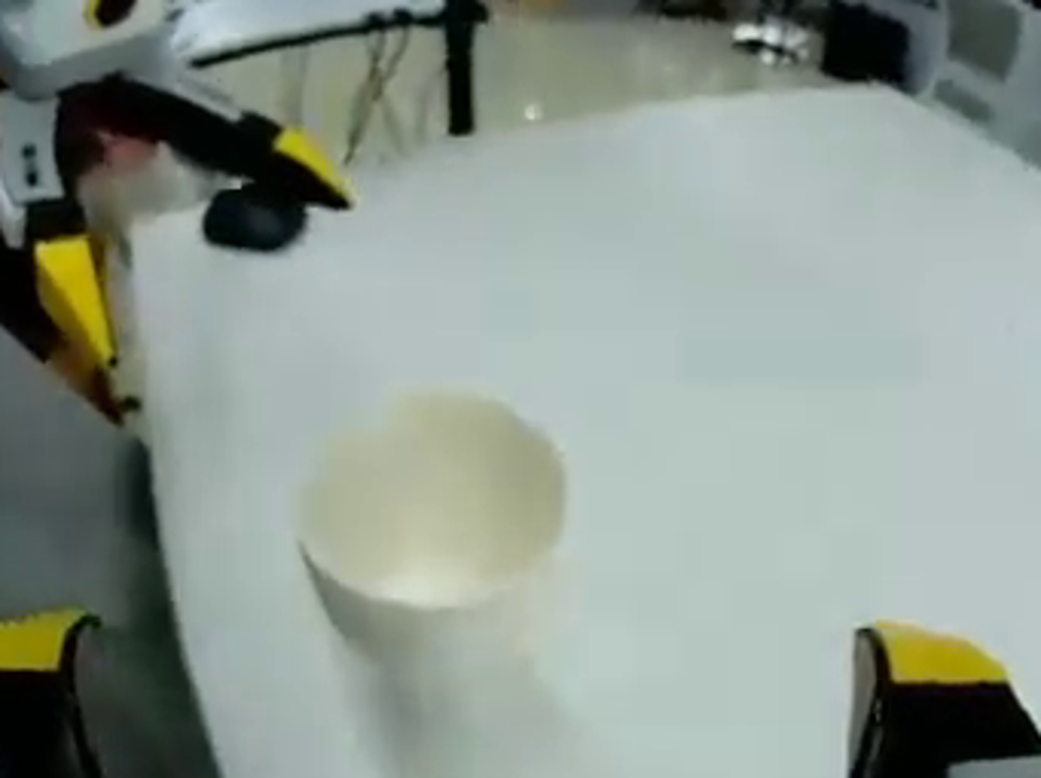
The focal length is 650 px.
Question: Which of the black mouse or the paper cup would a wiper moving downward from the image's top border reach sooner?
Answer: The black mouse

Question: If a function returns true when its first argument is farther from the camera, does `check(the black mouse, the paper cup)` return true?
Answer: Yes

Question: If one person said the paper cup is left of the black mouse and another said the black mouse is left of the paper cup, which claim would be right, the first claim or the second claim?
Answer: The second claim

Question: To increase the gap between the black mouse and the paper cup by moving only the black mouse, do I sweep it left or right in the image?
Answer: Left

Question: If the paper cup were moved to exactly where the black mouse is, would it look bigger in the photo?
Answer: No

